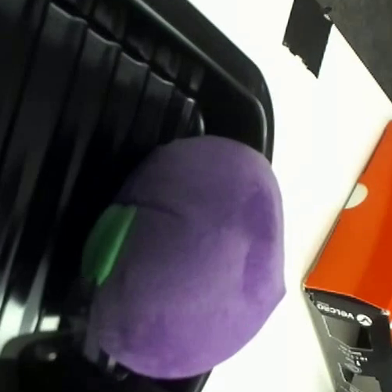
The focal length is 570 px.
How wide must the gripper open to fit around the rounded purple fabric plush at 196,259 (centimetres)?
6.8 cm.
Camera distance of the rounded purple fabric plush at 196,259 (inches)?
6.8 in.
